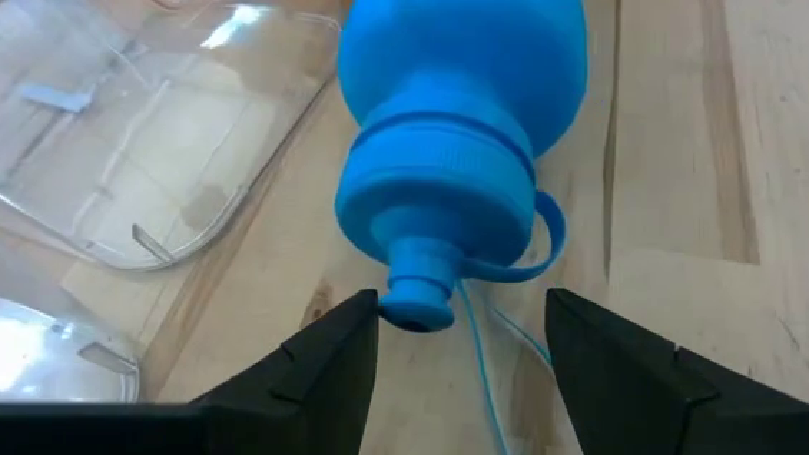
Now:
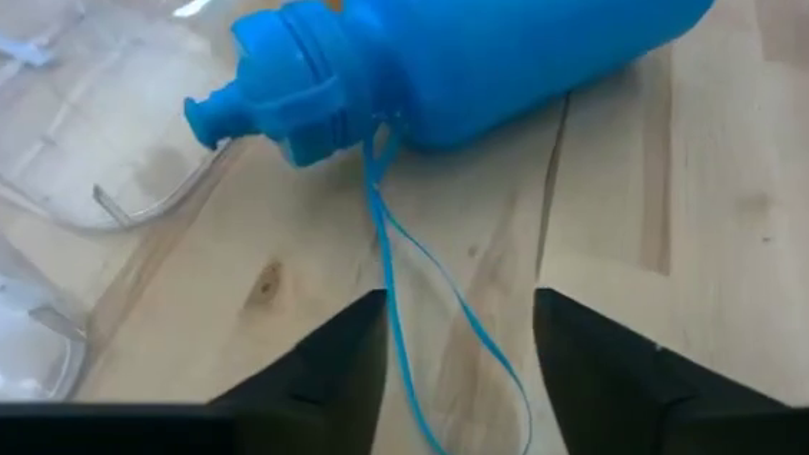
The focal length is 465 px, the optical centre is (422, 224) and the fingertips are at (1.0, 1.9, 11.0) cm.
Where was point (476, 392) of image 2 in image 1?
[554, 417]
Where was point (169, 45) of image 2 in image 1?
[201, 79]
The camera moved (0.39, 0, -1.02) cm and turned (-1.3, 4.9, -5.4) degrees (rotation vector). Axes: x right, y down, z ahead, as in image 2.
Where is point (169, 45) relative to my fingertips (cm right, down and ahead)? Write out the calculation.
Same point in image 1: (201, 79)
Lens distortion: small, but the point shifts too little to triangulate reliably
Depth by eye ≈ 21.3 cm
Right of the camera = (x − centre x) × depth / focal length = (169 − 422) × 21.3 / 465 = -11.6 cm
Down from the camera = (y − centre y) × depth / focal length = (45 − 224) × 21.3 / 465 = -8.2 cm
Offset = (right, down, depth) − fingertips = (-11.6, -8.2, 21.3) − (1.0, 1.9, 11.0) = (-12.6, -10.1, 10.3) cm
Is that point where the fingertips would close? no
